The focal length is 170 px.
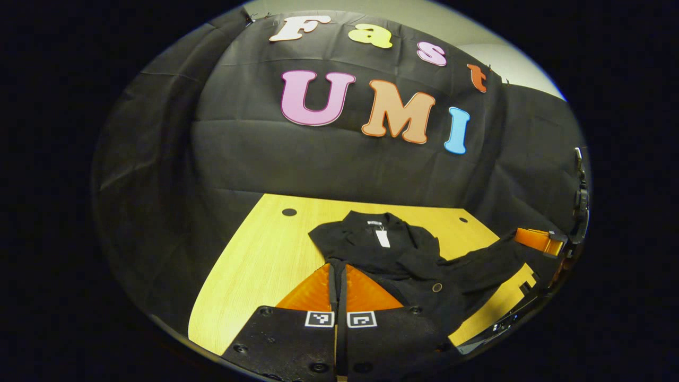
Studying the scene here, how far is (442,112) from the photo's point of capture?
60.2 centimetres

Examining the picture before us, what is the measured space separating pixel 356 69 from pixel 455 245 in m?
0.876

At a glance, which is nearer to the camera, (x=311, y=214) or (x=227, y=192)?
(x=311, y=214)

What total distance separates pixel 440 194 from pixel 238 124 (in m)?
1.067

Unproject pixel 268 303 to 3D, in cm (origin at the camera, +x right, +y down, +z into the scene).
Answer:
(-12.4, 21.9, 21.2)

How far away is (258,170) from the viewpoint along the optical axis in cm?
66.3

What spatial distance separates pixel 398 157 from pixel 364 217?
350mm

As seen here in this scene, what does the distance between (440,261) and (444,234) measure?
242 millimetres

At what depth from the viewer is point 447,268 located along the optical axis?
1.002ft

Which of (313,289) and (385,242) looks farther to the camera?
(385,242)

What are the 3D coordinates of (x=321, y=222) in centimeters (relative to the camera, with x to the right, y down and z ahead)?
(-5.6, 10.4, 50.9)

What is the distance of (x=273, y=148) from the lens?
0.634 meters

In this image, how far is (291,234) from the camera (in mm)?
419

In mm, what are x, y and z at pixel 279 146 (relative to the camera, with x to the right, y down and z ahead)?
(-246, -218, 634)

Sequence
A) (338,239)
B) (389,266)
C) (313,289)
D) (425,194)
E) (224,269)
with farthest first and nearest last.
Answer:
(425,194) → (338,239) → (389,266) → (224,269) → (313,289)

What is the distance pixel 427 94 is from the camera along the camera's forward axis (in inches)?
22.27

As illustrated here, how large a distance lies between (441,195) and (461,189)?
0.530ft

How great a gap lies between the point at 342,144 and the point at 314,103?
22.7 centimetres

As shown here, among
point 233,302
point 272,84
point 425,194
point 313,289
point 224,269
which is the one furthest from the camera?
point 425,194

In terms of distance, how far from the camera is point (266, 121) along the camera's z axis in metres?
0.582

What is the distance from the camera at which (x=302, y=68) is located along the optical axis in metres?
0.510

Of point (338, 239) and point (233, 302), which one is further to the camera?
point (338, 239)

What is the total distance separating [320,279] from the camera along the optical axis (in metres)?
0.111
